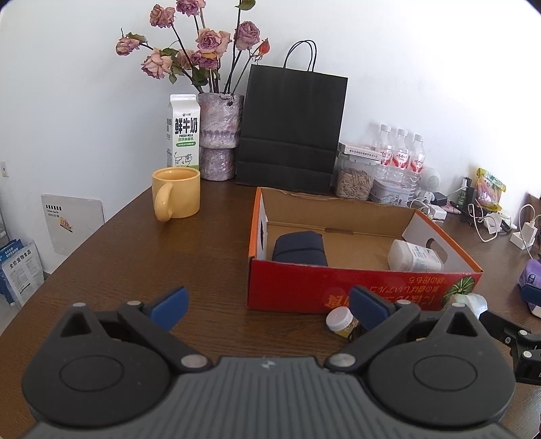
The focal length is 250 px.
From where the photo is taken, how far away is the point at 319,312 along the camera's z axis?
0.887 ft

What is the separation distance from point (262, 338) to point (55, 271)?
30.4cm

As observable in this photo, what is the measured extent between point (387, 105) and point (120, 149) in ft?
2.89

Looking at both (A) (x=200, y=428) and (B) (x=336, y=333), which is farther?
(B) (x=336, y=333)

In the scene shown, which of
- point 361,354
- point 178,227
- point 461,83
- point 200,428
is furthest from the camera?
point 461,83

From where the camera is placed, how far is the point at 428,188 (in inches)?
27.50

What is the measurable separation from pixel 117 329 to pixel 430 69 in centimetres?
93.1

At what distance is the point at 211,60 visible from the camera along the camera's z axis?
457mm

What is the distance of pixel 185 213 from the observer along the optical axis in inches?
17.72

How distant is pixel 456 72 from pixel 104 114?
1214 mm

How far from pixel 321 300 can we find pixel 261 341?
3.05 inches

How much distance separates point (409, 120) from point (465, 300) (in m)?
0.64

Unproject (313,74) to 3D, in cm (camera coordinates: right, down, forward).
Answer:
(11.0, -37.6, 54.0)

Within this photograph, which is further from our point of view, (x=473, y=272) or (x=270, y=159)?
(x=270, y=159)

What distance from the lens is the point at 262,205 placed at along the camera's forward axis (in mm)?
408

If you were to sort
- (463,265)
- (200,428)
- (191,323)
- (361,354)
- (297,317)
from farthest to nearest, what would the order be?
(463,265) > (297,317) > (191,323) > (361,354) > (200,428)

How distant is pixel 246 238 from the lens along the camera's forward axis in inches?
16.34

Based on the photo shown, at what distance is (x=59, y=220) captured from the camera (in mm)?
864

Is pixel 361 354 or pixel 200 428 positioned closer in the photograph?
pixel 200 428

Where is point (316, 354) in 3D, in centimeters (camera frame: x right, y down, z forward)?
(4.7, 12.7, 22.4)

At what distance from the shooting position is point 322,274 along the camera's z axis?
0.24 metres

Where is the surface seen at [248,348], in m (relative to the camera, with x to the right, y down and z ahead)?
(-0.020, 0.119, 0.224)

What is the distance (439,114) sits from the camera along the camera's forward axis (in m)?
0.63
